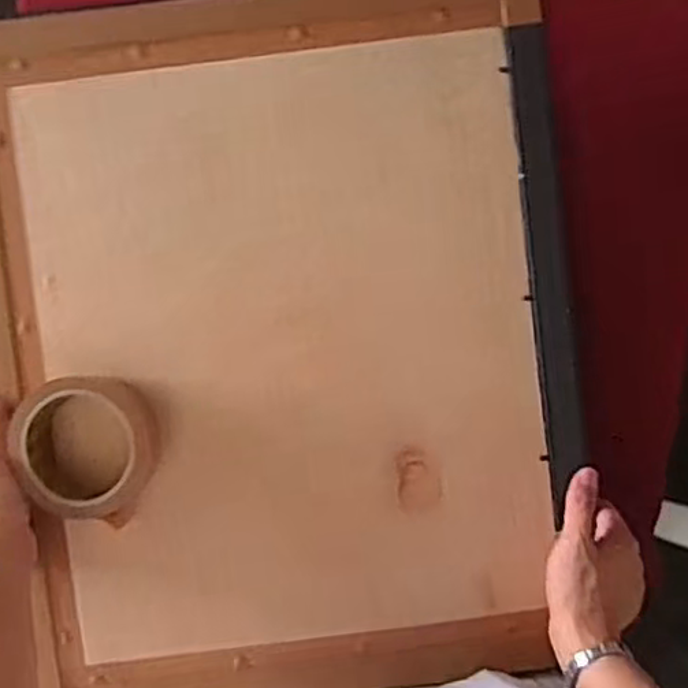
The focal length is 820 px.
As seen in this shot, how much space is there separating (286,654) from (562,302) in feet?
1.149

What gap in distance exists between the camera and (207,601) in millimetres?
618

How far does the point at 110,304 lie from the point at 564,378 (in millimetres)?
356

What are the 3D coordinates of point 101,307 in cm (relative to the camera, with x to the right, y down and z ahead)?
(-18.7, -2.8, 62.7)

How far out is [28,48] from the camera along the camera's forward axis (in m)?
0.626

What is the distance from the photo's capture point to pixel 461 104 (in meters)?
0.646

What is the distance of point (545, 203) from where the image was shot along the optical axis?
643 millimetres

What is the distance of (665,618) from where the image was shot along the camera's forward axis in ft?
4.970

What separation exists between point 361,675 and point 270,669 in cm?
7.4

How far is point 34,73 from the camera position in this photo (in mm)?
628

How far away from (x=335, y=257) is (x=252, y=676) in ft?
1.104

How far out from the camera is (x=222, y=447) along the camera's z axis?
0.624 meters

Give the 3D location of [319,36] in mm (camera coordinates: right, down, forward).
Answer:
(-19, -233, 639)

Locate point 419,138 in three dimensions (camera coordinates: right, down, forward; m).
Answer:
(0.057, -0.157, 0.644)

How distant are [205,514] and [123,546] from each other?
6.6cm

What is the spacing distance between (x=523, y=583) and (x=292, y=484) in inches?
7.93

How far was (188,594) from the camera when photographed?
0.617 m

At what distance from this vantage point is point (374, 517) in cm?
63.0
